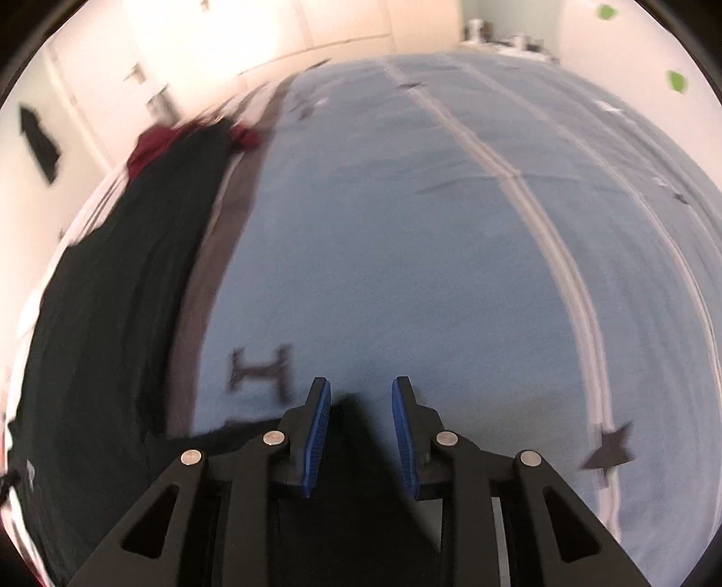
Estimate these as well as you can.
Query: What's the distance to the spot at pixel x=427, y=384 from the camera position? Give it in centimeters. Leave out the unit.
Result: 15.1
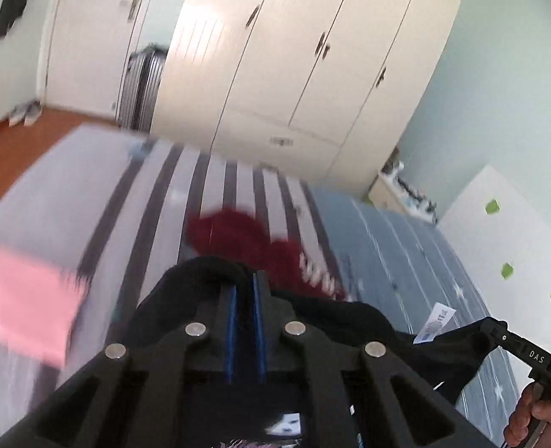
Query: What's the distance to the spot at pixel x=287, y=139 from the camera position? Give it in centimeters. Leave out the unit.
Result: 150.4
